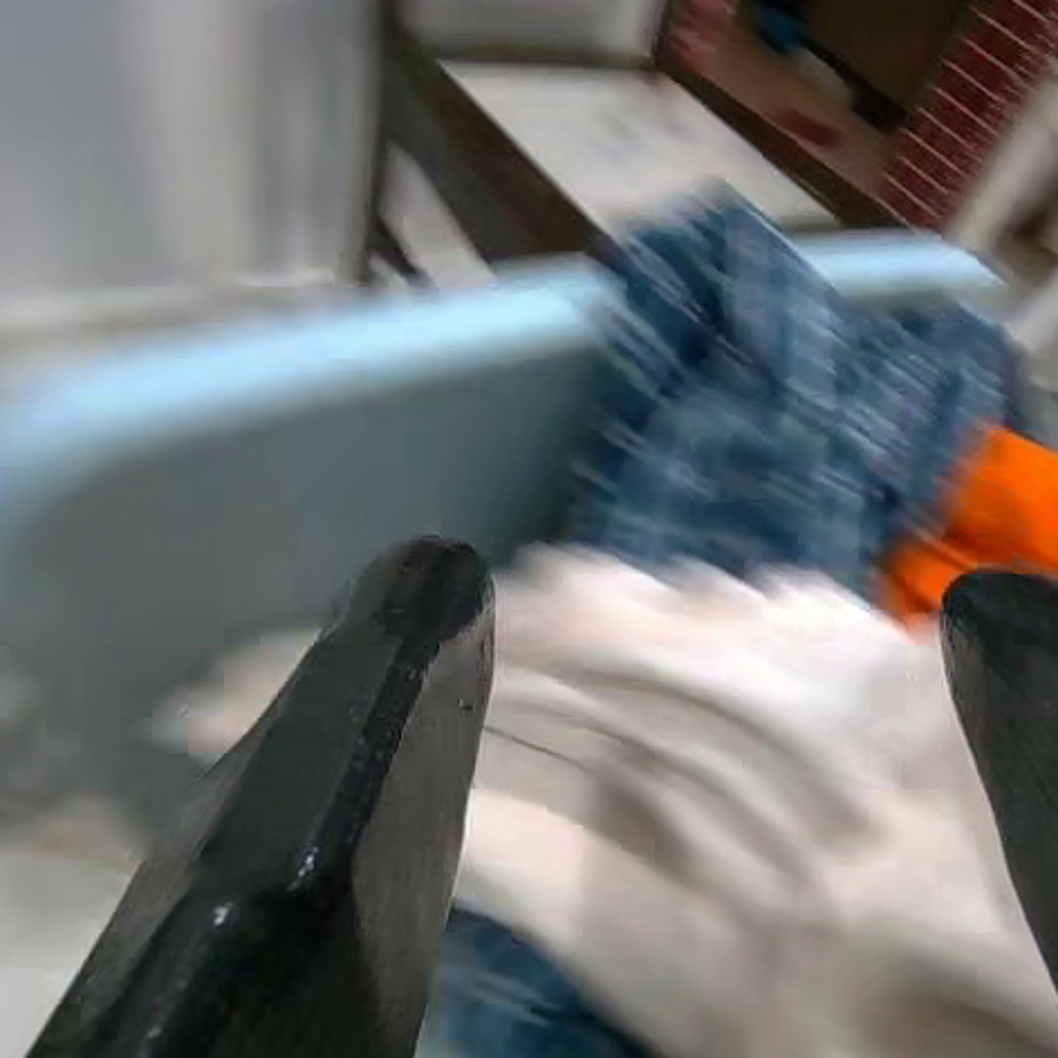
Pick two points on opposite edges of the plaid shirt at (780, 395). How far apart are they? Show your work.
Real span ≈ 11.8 cm
Edges: (609, 369), (984, 427)
Span in pixels = √((984 - 609)² + (427 - 369)²) = 379 px
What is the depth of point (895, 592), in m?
0.247
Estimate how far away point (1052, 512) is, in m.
0.260
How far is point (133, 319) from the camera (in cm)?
94.2
